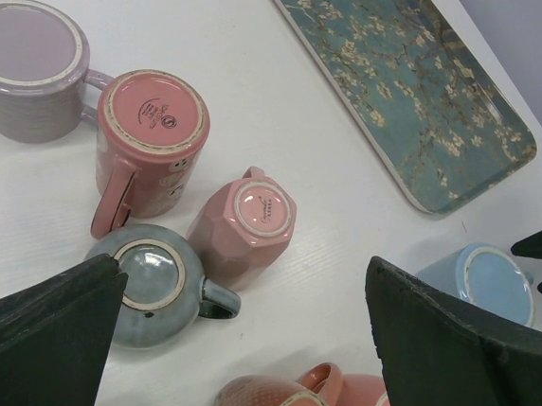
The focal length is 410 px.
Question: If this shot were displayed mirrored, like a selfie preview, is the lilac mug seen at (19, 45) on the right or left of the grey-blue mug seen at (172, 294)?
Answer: Right.

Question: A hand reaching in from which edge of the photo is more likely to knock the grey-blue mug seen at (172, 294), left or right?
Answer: Left.

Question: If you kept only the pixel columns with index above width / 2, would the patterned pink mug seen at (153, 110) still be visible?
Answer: No.

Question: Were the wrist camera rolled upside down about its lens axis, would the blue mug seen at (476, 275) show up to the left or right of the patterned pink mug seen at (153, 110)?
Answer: Left.

